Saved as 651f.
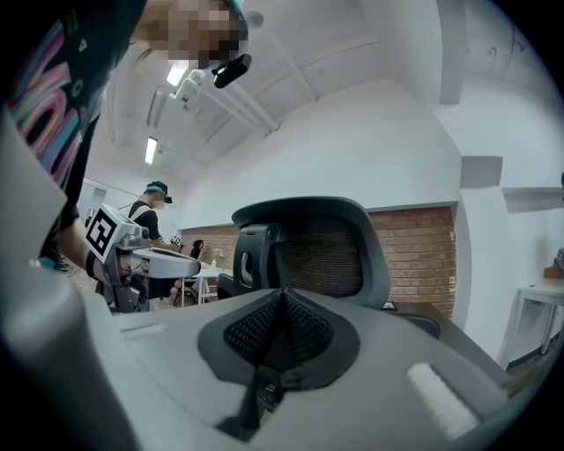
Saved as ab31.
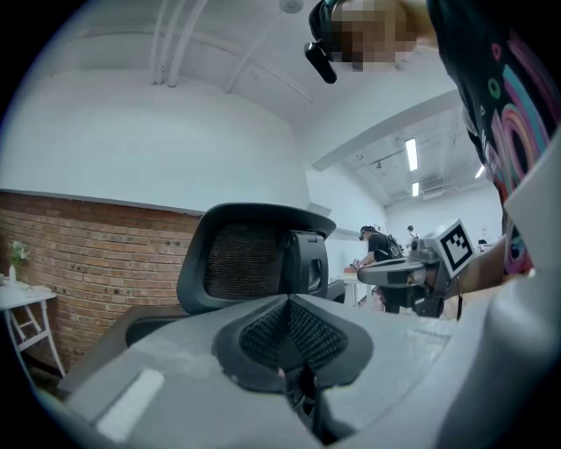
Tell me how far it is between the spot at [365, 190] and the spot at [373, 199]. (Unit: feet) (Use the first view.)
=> 0.3 ft.
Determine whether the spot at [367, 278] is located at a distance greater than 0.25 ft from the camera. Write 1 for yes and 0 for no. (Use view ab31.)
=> 1
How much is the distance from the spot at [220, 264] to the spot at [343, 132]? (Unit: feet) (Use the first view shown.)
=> 7.6 ft.
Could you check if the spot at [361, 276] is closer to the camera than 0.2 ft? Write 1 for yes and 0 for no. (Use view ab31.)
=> 0
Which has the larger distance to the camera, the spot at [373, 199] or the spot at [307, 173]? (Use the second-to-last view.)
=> The spot at [307, 173].
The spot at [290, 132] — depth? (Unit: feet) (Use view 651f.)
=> 5.0 ft.
